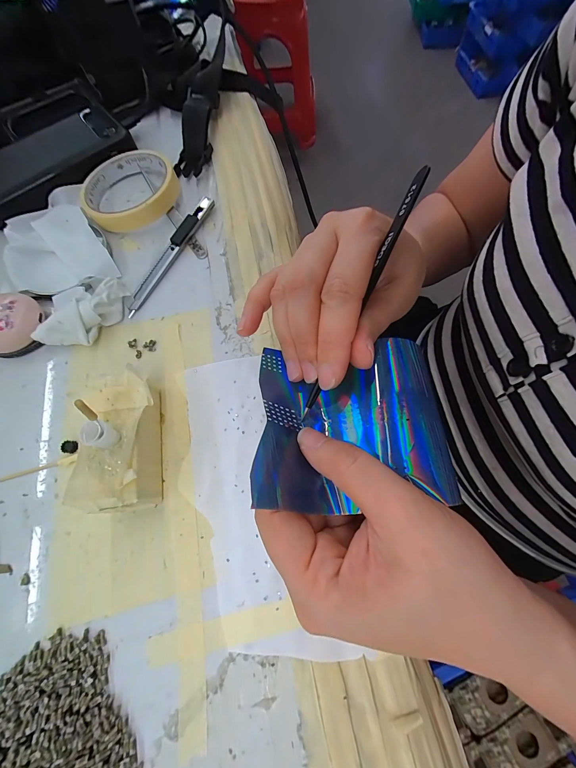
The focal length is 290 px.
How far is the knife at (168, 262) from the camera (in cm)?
25.0
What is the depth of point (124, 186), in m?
0.258
